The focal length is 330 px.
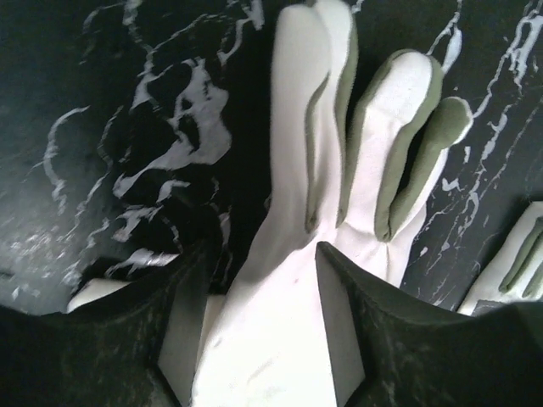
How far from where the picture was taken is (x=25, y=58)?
3.90 inches

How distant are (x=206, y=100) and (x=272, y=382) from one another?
16.7cm

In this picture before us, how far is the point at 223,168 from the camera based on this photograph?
5.51 inches

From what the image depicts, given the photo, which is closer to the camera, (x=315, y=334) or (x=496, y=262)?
(x=315, y=334)

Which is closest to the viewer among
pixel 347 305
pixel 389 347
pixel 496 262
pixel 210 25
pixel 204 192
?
pixel 389 347

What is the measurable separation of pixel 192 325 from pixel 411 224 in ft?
0.445

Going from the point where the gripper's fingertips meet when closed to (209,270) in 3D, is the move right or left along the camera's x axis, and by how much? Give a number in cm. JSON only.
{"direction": "left", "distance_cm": 2.4}

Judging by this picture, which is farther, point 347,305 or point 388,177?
point 388,177

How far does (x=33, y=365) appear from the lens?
0.043m

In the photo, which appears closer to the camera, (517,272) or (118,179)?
(118,179)

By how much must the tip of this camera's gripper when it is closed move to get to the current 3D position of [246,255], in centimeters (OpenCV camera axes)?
(-0.8, 0.5, 1.4)

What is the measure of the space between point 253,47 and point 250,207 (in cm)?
6.7

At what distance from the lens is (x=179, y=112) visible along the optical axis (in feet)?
0.406

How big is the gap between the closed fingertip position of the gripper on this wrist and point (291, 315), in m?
0.055

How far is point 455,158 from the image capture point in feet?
0.652

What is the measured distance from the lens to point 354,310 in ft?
0.288

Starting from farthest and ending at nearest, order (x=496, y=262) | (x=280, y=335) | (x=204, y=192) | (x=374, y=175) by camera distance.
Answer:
(x=496, y=262) > (x=280, y=335) > (x=374, y=175) > (x=204, y=192)

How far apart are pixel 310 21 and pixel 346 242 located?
10.6cm

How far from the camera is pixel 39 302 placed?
131mm

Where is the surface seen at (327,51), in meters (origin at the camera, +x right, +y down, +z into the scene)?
(0.022, -0.054, 0.116)

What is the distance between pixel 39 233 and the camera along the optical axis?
121 mm

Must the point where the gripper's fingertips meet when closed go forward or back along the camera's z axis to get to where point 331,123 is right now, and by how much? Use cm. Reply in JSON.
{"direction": "back", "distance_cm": 1.9}

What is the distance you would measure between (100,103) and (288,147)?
0.069m

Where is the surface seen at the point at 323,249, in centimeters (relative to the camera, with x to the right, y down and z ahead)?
(2.4, 1.8, 13.6)

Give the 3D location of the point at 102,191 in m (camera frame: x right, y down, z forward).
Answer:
(-0.061, -0.006, 0.124)

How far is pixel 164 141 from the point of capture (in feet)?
0.413

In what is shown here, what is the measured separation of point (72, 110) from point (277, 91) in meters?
0.072
